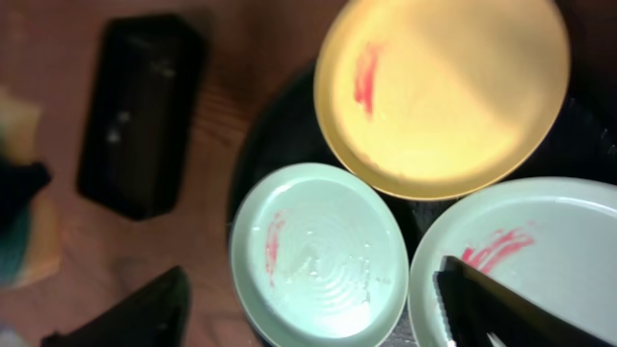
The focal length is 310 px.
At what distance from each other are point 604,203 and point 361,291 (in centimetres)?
18.9

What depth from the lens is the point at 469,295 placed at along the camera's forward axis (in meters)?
0.077

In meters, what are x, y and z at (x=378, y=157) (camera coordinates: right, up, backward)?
(0.066, 0.013, -0.284)

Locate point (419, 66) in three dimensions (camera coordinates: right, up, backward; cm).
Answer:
(9.4, 8.8, -25.7)

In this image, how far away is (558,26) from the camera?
0.652 ft

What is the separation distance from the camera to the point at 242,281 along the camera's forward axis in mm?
337

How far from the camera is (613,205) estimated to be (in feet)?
0.636

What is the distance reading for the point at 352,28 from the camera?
270mm

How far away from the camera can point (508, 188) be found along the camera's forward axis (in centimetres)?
22.0

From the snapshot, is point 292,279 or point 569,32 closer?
point 569,32

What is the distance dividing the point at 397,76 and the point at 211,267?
0.996ft

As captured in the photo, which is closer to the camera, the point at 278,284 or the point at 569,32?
the point at 569,32

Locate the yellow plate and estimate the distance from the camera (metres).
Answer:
[443, 87], 0.250 metres

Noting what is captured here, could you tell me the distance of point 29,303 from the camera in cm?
60.8

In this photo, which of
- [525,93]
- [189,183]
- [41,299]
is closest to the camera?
[525,93]

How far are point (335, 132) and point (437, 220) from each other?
0.117 m

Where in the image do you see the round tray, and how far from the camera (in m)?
[265,145], 0.347 m

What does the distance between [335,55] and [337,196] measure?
129 millimetres

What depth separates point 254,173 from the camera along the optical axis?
355mm
